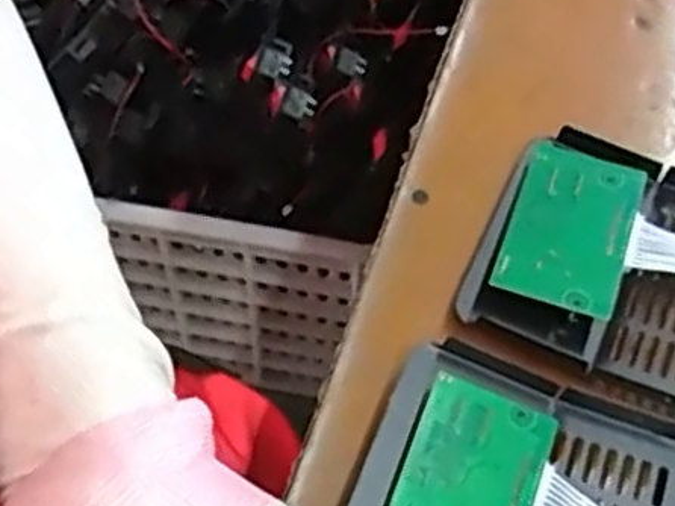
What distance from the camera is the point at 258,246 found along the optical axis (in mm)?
961

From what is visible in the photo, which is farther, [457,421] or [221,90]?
[221,90]

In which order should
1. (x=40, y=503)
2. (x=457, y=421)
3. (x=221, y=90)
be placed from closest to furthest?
(x=40, y=503) < (x=457, y=421) < (x=221, y=90)

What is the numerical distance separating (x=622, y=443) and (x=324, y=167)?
0.574 meters

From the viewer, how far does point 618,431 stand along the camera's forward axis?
34.7 centimetres

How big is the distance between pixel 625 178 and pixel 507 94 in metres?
0.079

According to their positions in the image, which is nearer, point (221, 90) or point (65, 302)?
point (65, 302)

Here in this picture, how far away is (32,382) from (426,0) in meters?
0.802

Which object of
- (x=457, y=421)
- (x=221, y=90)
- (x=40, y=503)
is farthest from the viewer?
(x=221, y=90)

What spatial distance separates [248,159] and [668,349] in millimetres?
602

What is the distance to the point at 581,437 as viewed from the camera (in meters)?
0.348

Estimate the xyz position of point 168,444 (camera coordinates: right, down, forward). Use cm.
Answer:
(-4.5, 5.1, 26.2)

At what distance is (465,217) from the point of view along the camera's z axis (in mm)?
407

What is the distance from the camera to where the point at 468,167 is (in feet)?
1.392

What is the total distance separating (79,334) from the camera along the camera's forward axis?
0.926 feet

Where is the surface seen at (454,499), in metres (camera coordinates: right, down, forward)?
(0.038, 0.079, 0.317)

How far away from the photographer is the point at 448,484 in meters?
0.320

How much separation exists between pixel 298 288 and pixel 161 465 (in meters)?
0.736

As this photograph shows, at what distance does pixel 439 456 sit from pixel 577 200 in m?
0.123

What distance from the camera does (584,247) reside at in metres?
0.374

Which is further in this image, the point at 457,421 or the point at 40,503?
the point at 457,421

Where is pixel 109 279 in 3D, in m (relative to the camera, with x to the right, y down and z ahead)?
(-0.070, 0.008, 0.304)

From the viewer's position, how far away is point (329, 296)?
99.3cm
